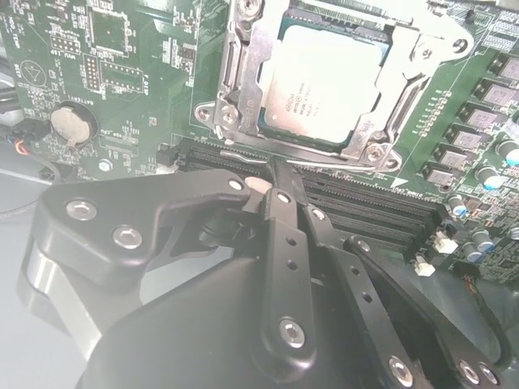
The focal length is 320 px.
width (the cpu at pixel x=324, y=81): 4 centimetres
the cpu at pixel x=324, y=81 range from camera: 13 centimetres
